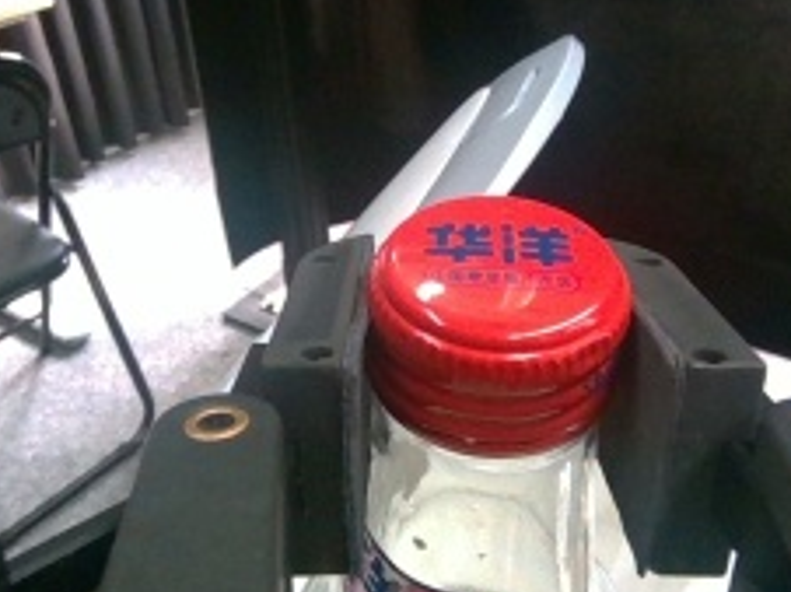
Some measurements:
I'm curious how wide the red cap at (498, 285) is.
Approx. 0.029 m.
